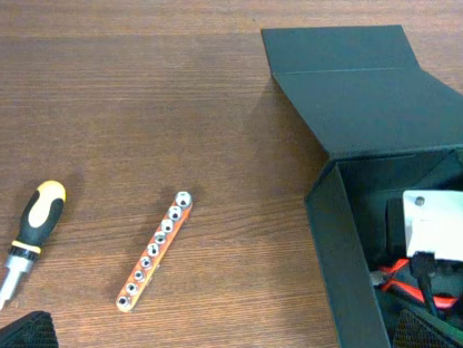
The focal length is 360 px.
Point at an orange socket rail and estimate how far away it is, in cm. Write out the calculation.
Pixel: (178, 211)
Endpoints: (121, 310), (189, 194)
Apparent size = sqrt((189 - 121)^2 + (310 - 194)^2) = 134 px
Real size: about 11.9 cm
Depth = focal length * real size / apparent size = 360 * 11.9 / 134 = 32.0 cm
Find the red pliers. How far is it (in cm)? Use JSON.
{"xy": [381, 277], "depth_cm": 34.4}
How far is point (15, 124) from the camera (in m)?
0.382
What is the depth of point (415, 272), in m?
0.246
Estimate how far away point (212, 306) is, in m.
0.327
